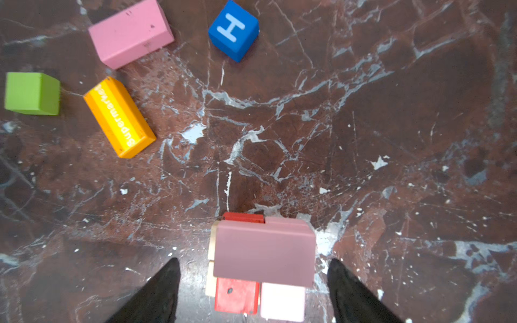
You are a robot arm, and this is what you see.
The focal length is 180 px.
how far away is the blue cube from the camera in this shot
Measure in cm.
14.4 centimeters.

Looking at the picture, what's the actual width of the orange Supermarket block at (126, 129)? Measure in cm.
3.2 centimeters.

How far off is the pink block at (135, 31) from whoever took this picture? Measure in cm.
14.9 centimeters.

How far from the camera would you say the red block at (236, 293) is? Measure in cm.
12.4 centimeters.

